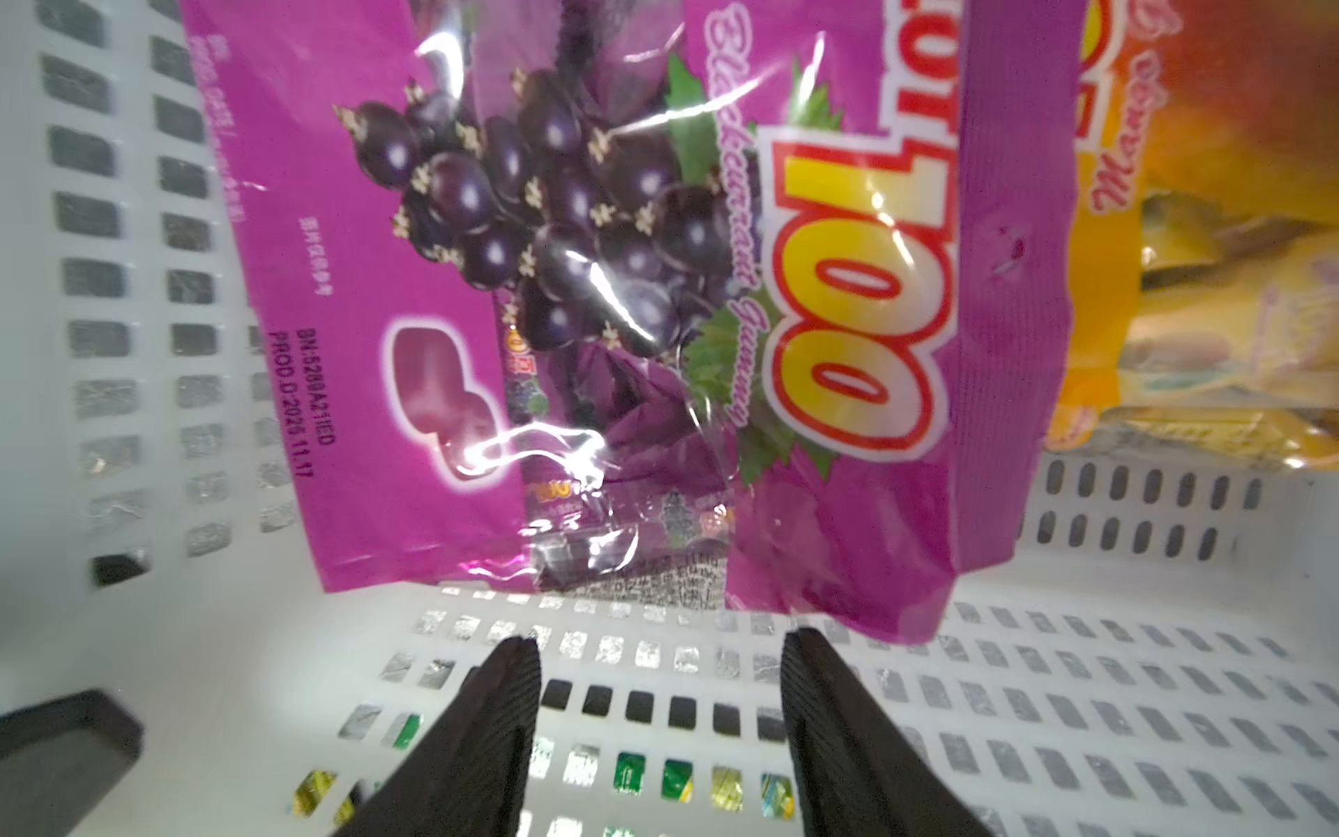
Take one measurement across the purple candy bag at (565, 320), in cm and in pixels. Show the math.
Actual size ≈ 17.1 cm
Opposite edges: (260, 320), (1068, 320)
Size in pixels = 1068 - 260 = 808 px
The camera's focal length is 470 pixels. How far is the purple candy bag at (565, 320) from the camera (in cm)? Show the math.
Depth = focal length × actual size / size in pixels = 470 × 17.1 / 808 = 9.9 cm
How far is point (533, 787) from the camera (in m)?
0.109
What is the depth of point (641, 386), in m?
0.106
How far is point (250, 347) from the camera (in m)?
0.113
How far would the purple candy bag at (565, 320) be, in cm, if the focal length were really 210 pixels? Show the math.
Depth = focal length × actual size / size in pixels = 210 × 17.1 / 808 = 4.4 cm
